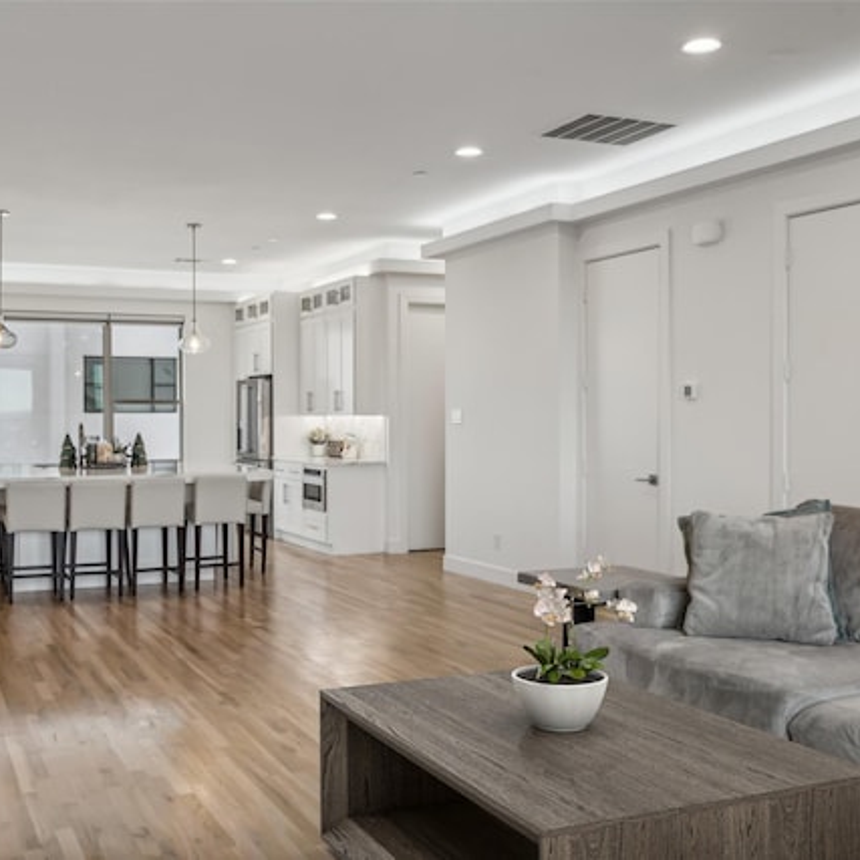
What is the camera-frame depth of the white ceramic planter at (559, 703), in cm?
260.4
